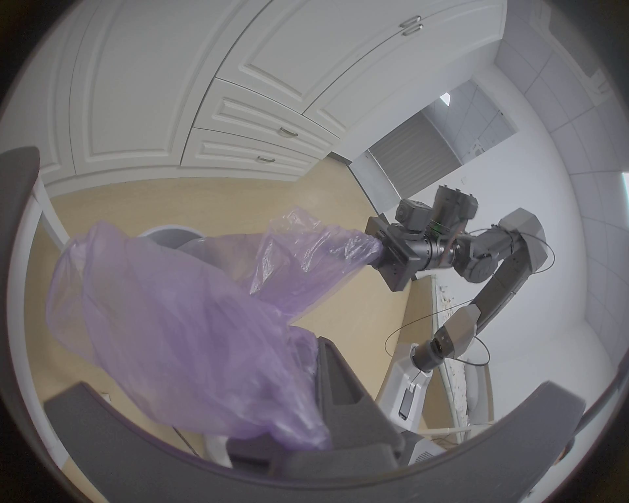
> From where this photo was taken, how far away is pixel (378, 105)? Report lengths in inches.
27.9 inches.
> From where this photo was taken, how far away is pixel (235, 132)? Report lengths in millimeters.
527 millimeters.
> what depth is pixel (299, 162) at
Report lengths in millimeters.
955 millimeters.
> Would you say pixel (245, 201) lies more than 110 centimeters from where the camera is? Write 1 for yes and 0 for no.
0
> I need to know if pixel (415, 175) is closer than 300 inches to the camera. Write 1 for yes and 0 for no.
1
